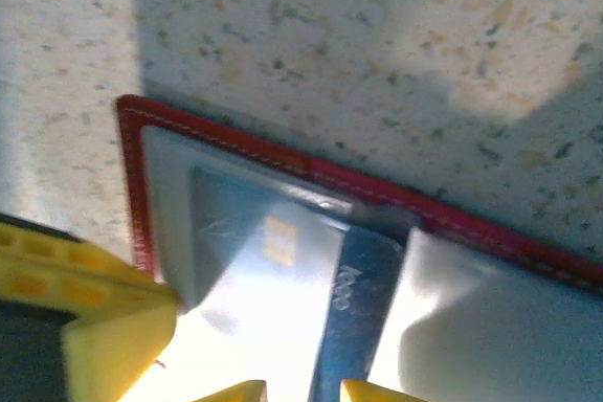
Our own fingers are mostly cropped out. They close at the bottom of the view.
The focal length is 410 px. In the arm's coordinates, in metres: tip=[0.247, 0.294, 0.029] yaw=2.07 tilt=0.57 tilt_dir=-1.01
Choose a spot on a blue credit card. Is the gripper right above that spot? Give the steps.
Blue credit card: at (370, 262)
Going straight down, the gripper lands at: (325, 373)
Error right in the image: about 0.009 m
Error up in the image: about 0.033 m
Image right, in the arm's axes = (cos(yaw), sin(yaw)) = (cos(2.07), sin(2.07)) = (-0.479, 0.878)
Image up, in the arm's axes = (-sin(yaw), cos(yaw)) = (-0.878, -0.479)
Move = error right * image right + error up * image up = 0.009 * (-0.479, 0.878) + 0.033 * (-0.878, -0.479) = (-0.033, -0.008) m
Goal = tip + move = (0.247, 0.294) + (-0.033, -0.008) = (0.214, 0.286) m
Length of the move = sqrt((-0.033)^2 + (-0.008)^2) = 0.034 m
Lined up (within 0.02 m)? 0.034 >= 0.02, so no
